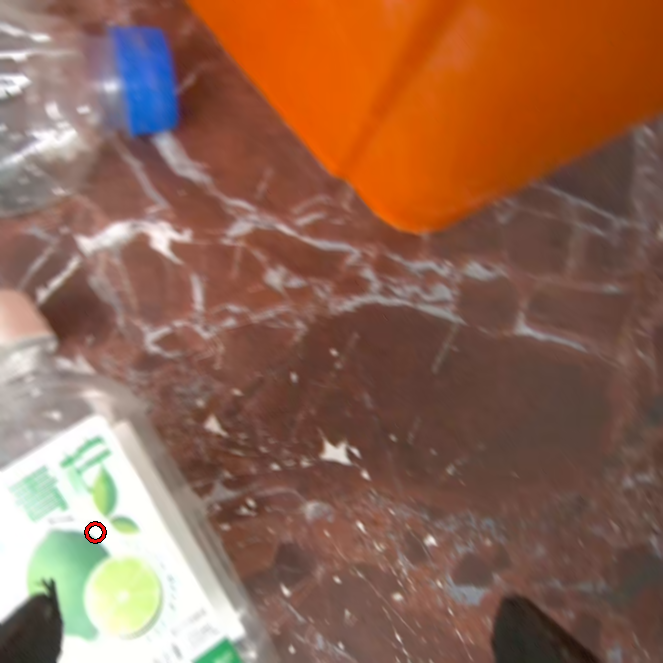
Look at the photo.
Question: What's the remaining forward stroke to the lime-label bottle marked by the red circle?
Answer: Around 1.4in.

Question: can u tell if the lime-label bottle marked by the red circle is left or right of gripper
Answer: Left.

